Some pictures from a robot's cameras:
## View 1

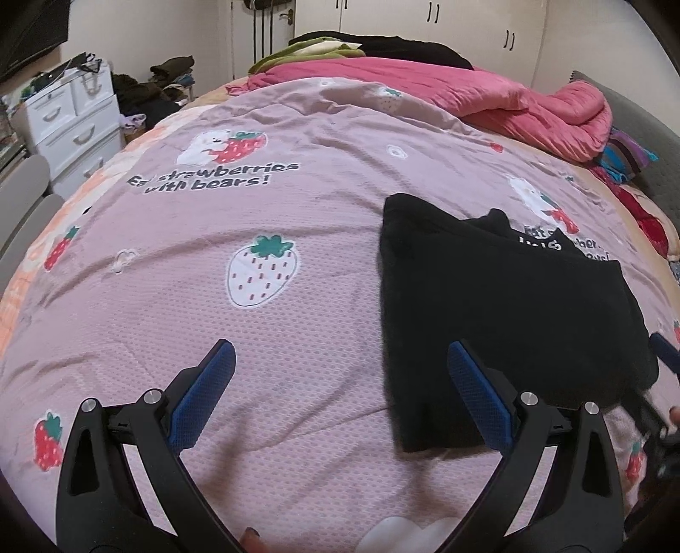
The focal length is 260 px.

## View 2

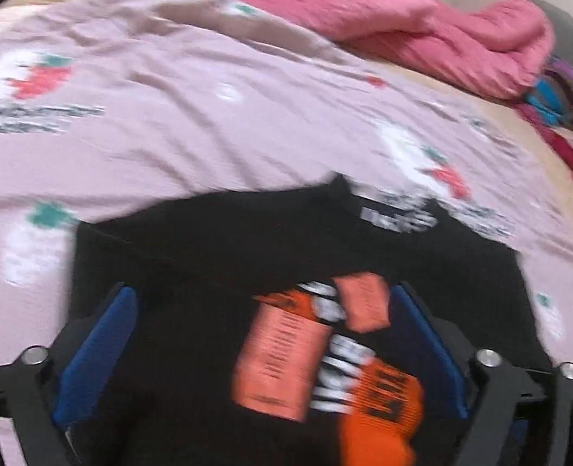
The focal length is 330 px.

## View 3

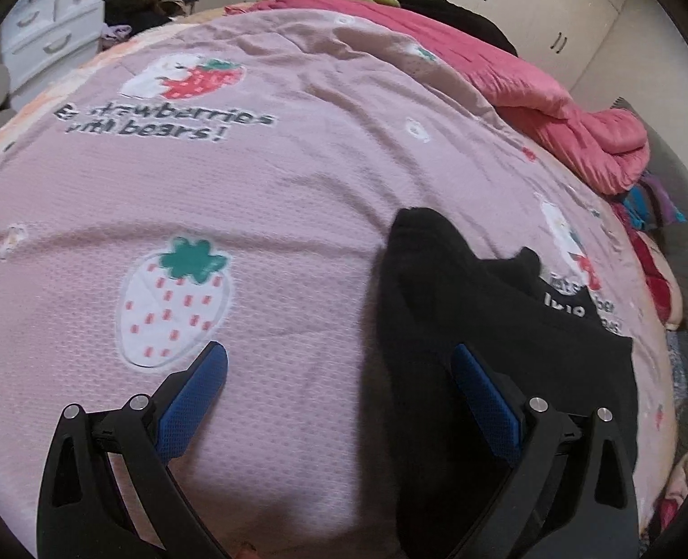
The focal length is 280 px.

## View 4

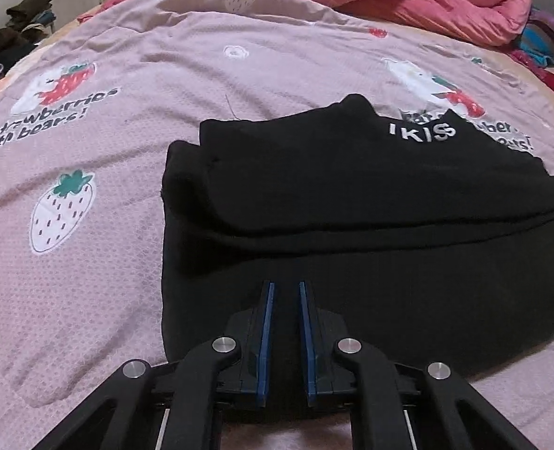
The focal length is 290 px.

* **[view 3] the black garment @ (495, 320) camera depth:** 161 millimeters
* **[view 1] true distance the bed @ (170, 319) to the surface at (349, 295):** 147 millimeters
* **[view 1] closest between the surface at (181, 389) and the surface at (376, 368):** the surface at (181, 389)
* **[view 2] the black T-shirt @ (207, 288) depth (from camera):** 220 millimeters
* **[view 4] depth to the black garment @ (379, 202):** 160 millimeters
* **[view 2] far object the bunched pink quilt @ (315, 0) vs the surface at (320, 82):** the bunched pink quilt @ (315, 0)
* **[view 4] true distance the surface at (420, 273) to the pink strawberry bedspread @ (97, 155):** 257 millimeters
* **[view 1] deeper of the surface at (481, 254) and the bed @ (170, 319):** the surface at (481, 254)
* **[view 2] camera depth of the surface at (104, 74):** 341 millimeters
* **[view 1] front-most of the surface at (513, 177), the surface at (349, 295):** the surface at (349, 295)
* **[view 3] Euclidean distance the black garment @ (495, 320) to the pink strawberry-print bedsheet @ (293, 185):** 162 millimeters
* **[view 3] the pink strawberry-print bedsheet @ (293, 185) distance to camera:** 178 millimeters
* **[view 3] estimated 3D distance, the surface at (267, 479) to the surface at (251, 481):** 8 millimeters
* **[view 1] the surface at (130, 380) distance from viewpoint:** 136 millimeters
